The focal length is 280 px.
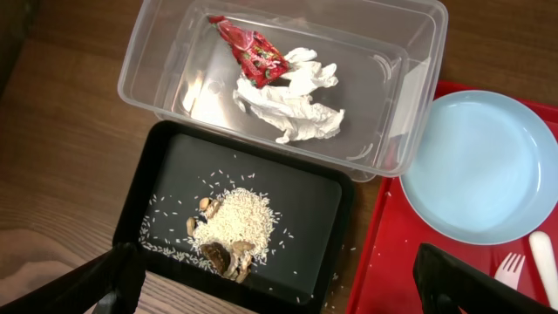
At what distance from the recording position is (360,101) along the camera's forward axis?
1.240 feet

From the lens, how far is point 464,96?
13.84 inches

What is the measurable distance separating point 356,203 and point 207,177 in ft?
0.657

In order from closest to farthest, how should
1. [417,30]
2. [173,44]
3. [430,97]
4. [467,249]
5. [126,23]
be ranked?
[430,97] < [417,30] < [467,249] < [173,44] < [126,23]

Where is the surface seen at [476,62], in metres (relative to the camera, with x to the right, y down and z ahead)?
(0.261, -0.127, 0.371)

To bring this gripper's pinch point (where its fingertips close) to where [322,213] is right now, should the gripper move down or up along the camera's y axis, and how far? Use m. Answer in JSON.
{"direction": "down", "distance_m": 0.038}

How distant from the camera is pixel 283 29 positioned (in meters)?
0.398

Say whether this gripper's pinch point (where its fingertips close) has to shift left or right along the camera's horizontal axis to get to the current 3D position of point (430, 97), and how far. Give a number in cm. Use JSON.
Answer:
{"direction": "right", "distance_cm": 14.8}

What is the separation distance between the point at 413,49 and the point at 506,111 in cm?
14.1

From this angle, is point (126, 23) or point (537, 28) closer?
point (537, 28)

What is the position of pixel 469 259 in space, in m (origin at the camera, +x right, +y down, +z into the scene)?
(0.233, 0.125, 0.343)

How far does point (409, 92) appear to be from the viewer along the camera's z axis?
0.319 meters

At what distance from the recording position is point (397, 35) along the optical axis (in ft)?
1.128

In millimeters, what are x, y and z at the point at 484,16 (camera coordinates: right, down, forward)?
(276, -191, 377)

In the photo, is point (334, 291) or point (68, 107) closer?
point (334, 291)

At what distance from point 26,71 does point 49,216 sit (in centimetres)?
23.1

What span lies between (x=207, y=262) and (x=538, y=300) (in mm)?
402

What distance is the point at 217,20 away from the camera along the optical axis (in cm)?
39.2

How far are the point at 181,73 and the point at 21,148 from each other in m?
0.273

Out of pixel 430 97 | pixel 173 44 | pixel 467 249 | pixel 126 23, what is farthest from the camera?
pixel 126 23

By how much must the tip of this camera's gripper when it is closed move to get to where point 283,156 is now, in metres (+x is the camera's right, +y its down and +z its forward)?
(0.006, -0.035, 0.269)

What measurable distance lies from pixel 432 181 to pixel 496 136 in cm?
10.0

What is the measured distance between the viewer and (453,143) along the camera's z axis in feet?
1.175

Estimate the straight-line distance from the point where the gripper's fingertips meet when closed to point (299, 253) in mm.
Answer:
285

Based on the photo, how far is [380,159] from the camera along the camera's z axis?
1.170 feet

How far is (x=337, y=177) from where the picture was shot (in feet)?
1.170
